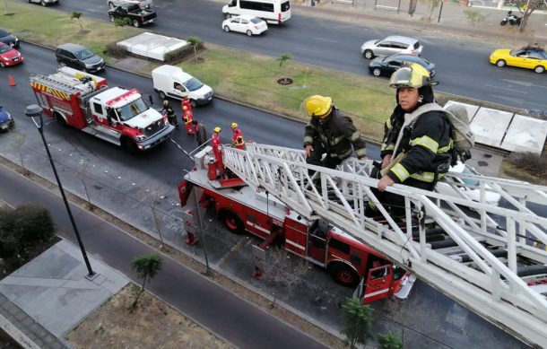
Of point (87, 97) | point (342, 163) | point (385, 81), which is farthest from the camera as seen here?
point (385, 81)

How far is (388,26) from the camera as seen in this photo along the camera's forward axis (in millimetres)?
32219

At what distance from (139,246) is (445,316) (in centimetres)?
948

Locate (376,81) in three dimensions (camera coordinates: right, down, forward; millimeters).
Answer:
(6019, -5467, 23500)

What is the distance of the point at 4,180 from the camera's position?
53.0 feet

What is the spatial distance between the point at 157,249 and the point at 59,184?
378cm

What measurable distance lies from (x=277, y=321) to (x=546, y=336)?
717 centimetres

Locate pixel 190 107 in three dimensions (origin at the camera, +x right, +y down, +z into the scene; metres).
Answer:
(-3.99, -3.23, 19.27)

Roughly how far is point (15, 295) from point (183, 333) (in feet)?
17.0

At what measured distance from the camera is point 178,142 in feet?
61.4

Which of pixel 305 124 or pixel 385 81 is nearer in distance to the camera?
pixel 305 124

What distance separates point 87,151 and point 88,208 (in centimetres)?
452

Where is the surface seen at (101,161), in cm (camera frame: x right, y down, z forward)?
(-752, -59, 1755)

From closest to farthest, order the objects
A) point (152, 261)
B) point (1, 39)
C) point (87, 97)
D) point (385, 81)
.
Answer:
point (152, 261) → point (87, 97) → point (385, 81) → point (1, 39)

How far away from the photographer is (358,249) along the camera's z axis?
10.7 m

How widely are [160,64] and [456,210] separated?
23284 mm

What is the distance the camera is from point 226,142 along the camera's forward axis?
18422mm

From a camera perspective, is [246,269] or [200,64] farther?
[200,64]

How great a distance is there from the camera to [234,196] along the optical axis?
12.7 meters

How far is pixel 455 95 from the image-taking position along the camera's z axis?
21891 millimetres

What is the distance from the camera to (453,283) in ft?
18.9

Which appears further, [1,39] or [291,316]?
[1,39]

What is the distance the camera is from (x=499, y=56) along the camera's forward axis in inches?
989
